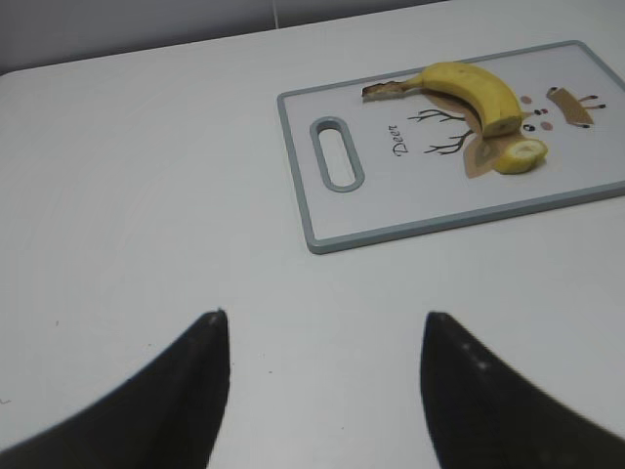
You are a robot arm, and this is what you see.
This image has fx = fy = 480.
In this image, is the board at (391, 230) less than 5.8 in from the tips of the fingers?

No.

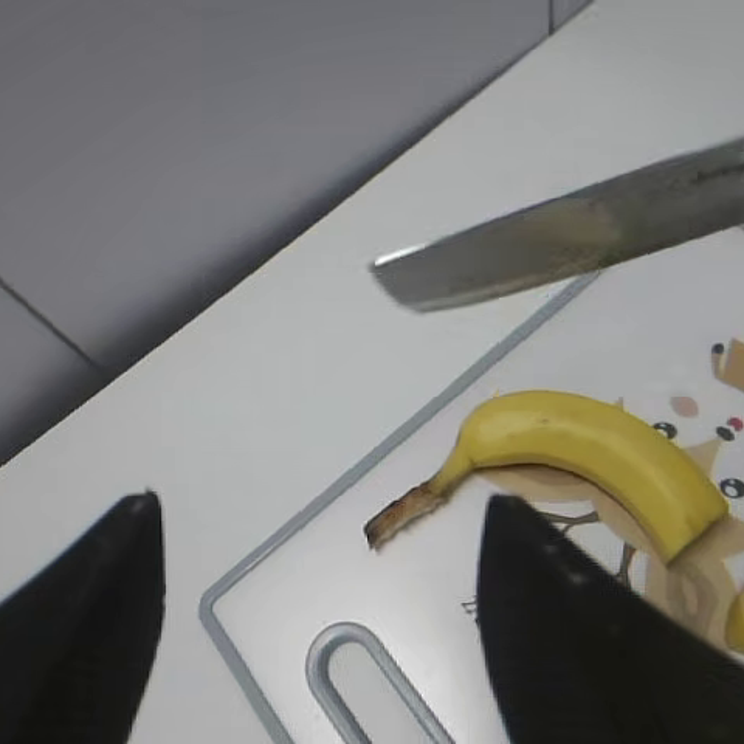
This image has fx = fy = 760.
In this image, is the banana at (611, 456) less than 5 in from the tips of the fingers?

No.

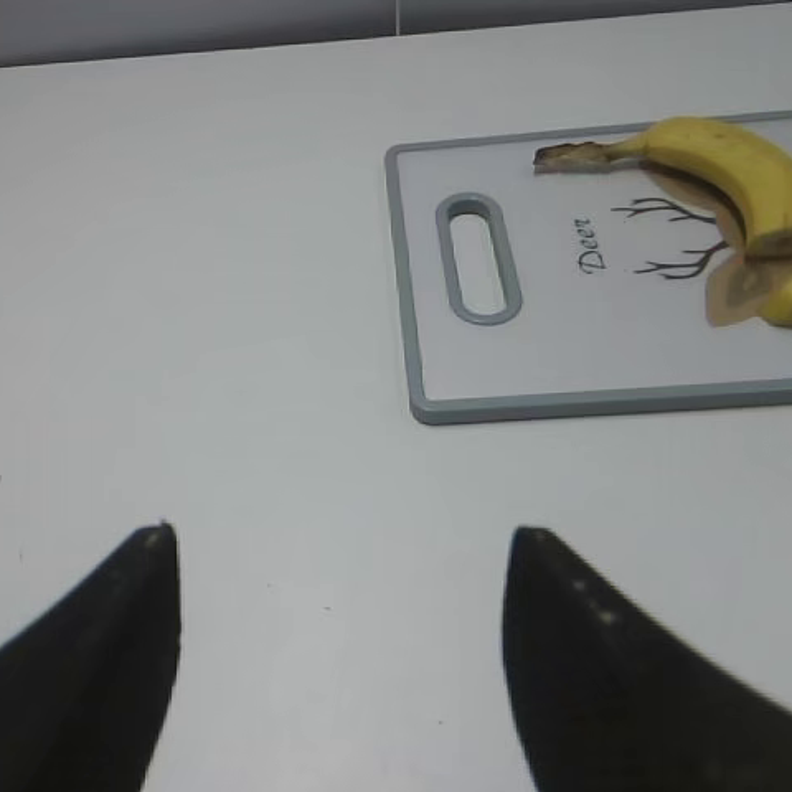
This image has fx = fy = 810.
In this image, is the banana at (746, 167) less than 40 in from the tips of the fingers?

Yes.

